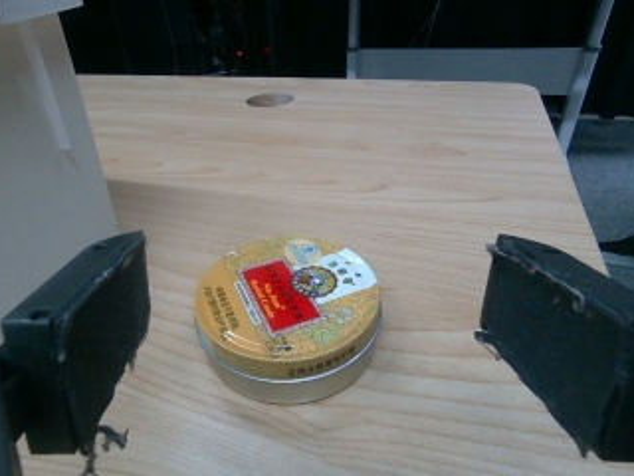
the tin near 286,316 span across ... 6.5 centimeters
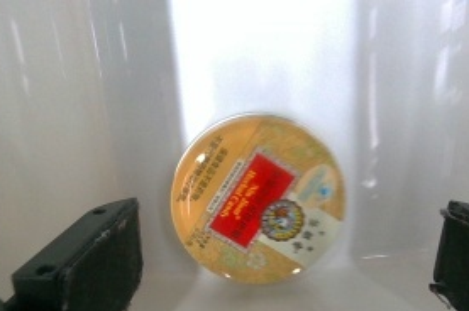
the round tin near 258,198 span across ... 6.6 centimeters
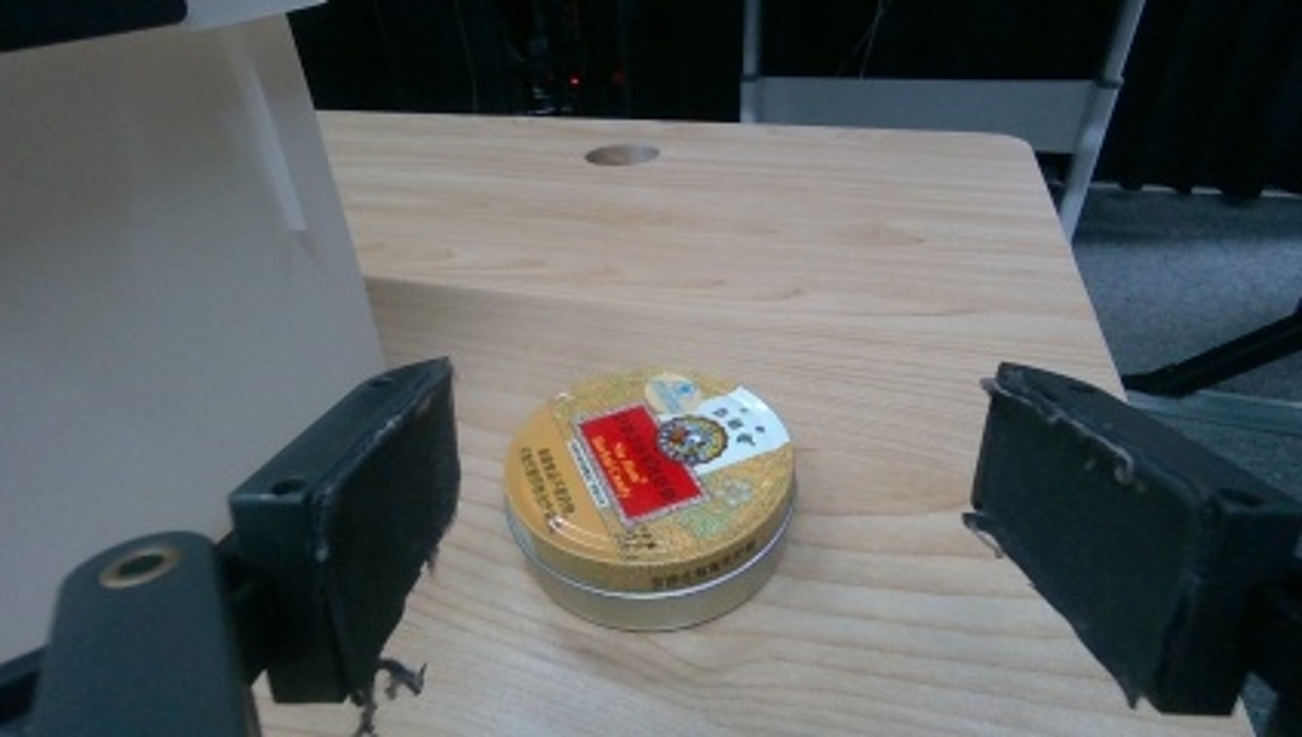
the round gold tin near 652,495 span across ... 6.6 centimeters
